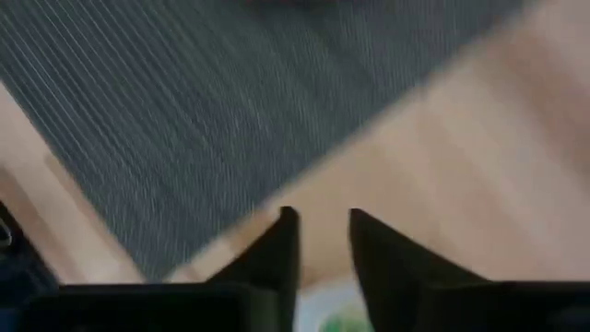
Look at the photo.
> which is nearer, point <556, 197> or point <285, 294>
Point <285, 294>.
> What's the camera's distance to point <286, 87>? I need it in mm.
216 millimetres.
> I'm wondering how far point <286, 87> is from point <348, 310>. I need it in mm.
165 millimetres.
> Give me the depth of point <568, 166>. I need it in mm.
200 millimetres.
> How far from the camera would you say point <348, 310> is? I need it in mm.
211 millimetres.
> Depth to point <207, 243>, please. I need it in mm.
233 millimetres.
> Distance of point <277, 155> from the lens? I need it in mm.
221 millimetres.
